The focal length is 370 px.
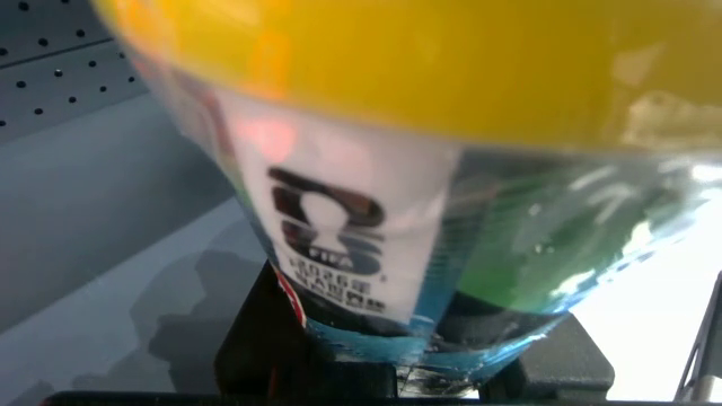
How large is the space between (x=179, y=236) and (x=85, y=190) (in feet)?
0.268

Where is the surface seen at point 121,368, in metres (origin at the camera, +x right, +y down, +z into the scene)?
(-0.136, 0.092, 0.208)

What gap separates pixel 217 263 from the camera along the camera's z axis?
0.263 meters

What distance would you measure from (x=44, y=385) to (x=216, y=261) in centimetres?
10.8

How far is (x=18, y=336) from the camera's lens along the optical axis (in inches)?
8.20

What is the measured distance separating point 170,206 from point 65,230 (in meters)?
0.066

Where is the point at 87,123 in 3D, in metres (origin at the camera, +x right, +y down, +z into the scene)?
(-0.233, -0.067, 0.314)

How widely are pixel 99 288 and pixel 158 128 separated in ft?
0.505

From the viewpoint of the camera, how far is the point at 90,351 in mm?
211

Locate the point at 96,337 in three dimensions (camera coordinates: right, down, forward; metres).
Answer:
(-0.156, 0.078, 0.216)

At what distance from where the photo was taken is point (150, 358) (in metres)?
0.215

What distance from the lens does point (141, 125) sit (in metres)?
0.326

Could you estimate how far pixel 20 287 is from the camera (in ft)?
0.739

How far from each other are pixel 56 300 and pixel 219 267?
94 mm

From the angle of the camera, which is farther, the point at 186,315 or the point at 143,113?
the point at 143,113

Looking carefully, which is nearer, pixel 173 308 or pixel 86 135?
pixel 173 308

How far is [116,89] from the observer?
1.076ft

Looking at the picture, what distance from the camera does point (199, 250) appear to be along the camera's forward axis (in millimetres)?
266

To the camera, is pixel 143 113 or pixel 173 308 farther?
pixel 143 113

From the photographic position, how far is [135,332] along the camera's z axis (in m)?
0.223

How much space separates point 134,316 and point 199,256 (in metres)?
0.053
